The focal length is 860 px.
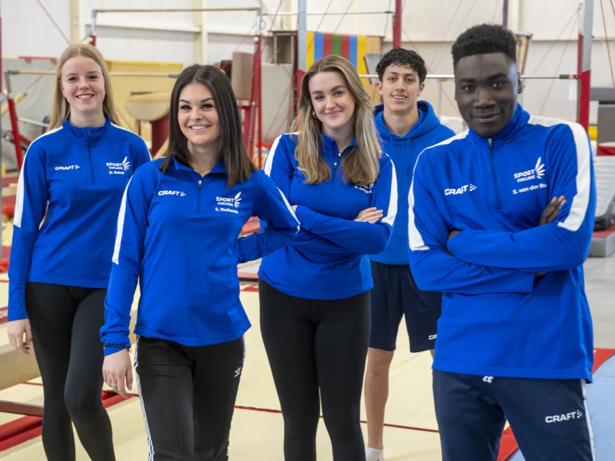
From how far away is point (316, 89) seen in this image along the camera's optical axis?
260cm

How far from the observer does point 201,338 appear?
2180 millimetres

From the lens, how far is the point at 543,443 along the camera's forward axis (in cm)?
183

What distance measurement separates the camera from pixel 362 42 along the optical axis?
1868 centimetres

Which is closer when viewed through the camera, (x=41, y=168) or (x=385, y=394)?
(x=41, y=168)

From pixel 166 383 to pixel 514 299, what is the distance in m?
0.88

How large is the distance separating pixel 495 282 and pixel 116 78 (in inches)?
538

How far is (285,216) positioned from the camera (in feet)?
7.92

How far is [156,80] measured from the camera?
15.1 m

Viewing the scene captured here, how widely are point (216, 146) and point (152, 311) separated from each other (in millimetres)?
469

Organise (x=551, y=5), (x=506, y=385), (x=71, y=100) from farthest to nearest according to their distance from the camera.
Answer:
(x=551, y=5)
(x=71, y=100)
(x=506, y=385)

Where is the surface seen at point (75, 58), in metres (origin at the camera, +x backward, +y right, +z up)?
(-2.69, -0.72, 0.53)

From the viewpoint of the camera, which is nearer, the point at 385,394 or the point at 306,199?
the point at 306,199

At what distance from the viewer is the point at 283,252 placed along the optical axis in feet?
8.48

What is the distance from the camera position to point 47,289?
262 cm

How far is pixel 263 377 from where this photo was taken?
14.1 ft

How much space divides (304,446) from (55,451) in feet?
2.54

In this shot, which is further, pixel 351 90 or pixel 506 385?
pixel 351 90

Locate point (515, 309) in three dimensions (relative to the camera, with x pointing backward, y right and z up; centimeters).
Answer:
(-185, 45, -17)

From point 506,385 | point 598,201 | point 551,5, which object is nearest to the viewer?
point 506,385

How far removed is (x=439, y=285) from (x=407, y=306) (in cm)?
116

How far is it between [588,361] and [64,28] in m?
14.3

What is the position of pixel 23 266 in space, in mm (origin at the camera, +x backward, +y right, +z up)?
(-2631, -860, -110)
